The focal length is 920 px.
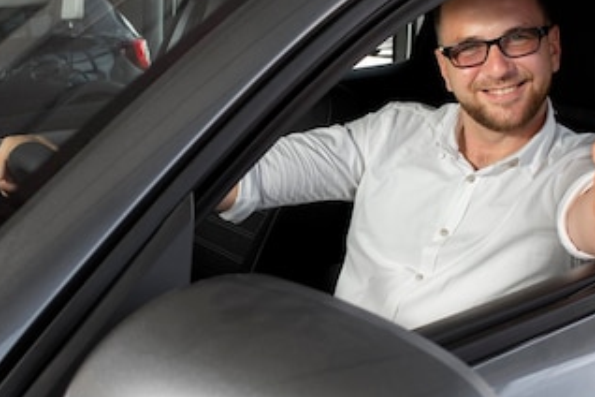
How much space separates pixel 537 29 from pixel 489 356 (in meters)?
0.64

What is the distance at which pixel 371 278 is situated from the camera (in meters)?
1.50

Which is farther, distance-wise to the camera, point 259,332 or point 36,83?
point 36,83

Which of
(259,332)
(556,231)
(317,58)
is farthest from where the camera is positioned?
(556,231)

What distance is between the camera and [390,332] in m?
0.71

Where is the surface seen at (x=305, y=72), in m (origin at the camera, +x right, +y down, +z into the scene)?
(0.01, -0.12, 0.87)

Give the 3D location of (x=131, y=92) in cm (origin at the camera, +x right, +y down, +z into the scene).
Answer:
(-16, -10, 89)

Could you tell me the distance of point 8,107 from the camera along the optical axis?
111 cm

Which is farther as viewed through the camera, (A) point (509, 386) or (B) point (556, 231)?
(B) point (556, 231)

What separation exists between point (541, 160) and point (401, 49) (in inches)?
35.2

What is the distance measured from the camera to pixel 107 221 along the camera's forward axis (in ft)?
2.53

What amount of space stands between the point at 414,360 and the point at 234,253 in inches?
41.5

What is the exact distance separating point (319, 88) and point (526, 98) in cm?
64

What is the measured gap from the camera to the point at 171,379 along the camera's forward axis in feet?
2.19

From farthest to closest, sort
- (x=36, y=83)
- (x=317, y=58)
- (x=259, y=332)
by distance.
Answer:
(x=36, y=83), (x=317, y=58), (x=259, y=332)

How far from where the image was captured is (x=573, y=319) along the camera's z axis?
3.48ft

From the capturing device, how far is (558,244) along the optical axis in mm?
1361

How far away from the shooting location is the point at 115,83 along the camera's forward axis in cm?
97

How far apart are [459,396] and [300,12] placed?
0.40m

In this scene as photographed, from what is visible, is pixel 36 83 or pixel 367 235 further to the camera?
pixel 367 235

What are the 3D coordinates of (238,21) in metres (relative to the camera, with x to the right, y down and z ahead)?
(-0.06, -0.17, 0.89)

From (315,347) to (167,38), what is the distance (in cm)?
46

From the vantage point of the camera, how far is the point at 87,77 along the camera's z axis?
107 cm
